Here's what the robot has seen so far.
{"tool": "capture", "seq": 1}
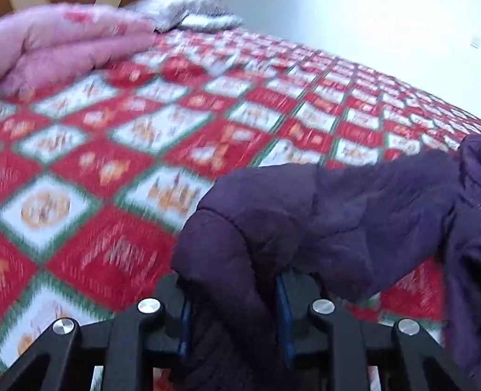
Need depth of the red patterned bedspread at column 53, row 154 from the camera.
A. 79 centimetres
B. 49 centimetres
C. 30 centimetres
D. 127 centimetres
C.
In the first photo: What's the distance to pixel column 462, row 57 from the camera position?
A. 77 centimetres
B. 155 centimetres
B.
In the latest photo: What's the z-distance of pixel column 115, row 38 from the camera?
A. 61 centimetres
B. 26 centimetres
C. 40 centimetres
A.
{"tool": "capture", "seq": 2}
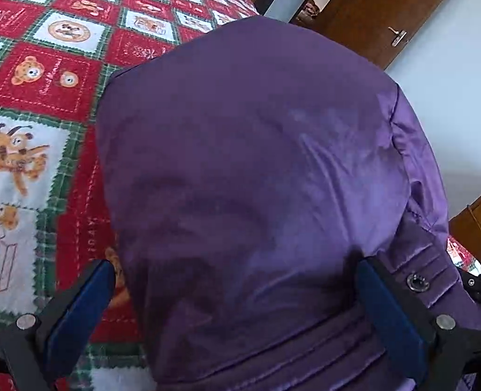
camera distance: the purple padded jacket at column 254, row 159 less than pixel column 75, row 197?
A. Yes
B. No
A.
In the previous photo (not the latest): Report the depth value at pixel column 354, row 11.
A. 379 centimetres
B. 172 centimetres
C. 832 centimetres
B.
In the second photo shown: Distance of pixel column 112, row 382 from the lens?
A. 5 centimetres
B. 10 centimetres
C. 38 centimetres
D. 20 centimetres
B.
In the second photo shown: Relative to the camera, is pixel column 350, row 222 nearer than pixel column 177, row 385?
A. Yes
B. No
B.
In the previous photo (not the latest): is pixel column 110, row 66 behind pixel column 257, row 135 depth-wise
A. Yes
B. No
A.
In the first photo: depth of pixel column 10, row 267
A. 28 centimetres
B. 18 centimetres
B.
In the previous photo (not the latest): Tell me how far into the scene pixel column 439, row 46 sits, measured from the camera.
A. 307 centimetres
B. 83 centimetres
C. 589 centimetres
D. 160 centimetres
D.
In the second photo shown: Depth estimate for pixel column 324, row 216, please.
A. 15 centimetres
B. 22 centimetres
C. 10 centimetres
C.
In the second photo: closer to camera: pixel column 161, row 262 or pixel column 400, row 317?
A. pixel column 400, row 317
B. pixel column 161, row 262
A.
